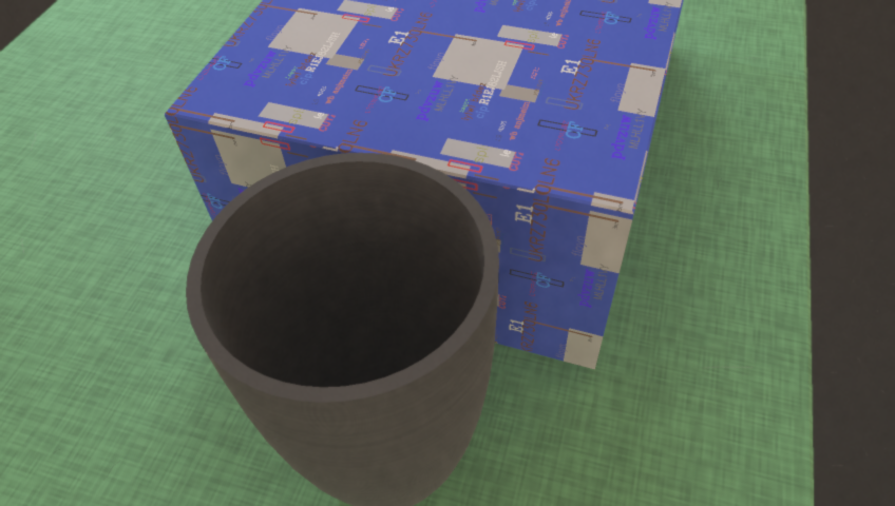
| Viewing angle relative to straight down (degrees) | 39 degrees |
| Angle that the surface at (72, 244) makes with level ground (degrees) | 0 degrees |
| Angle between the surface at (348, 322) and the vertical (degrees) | 9 degrees |
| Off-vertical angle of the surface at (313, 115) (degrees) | 90 degrees |
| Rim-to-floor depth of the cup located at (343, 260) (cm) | 12.6 cm |
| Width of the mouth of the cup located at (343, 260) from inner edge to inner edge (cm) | 7.8 cm |
